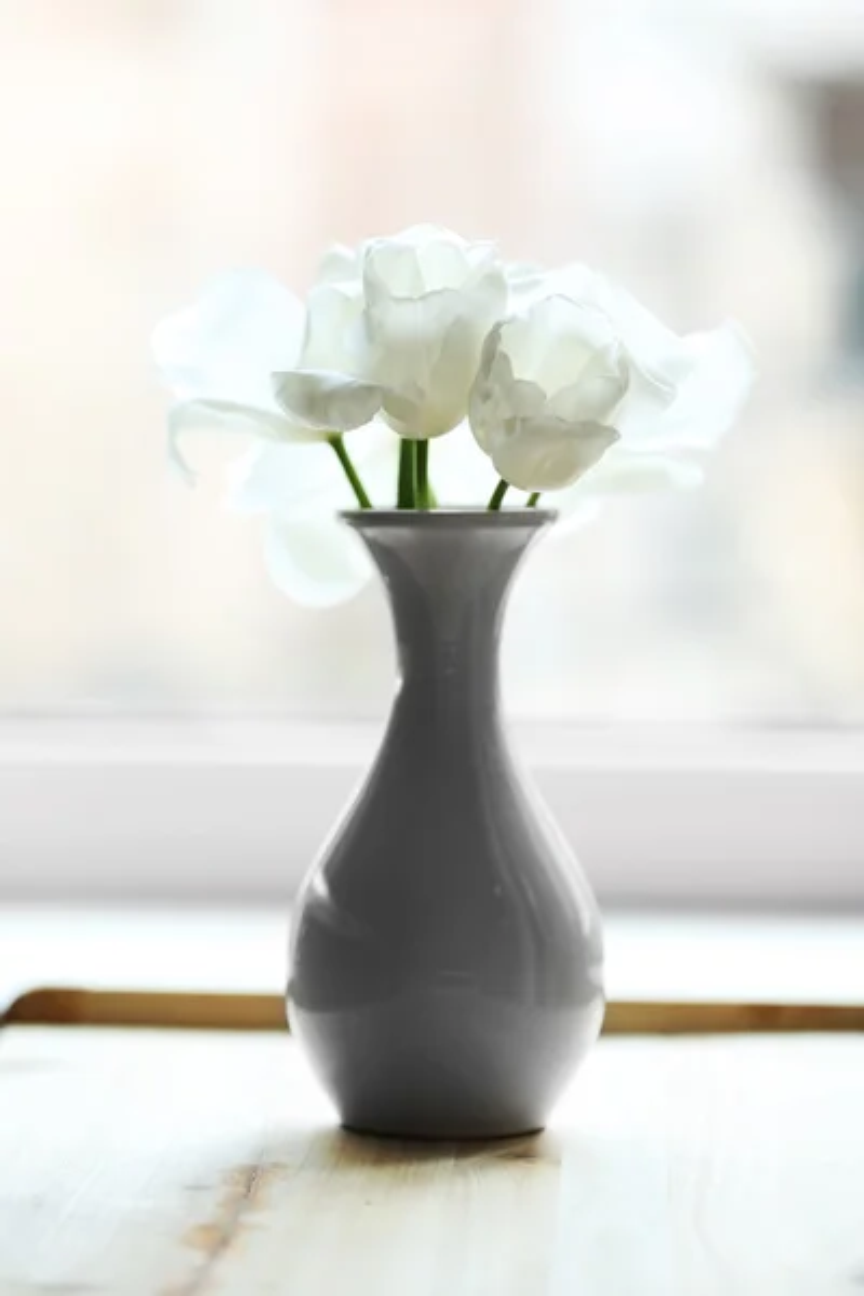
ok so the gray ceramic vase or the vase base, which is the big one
The gray ceramic vase, I'd say.
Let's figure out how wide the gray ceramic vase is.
roughly 4 inches
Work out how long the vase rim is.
around 3 inches
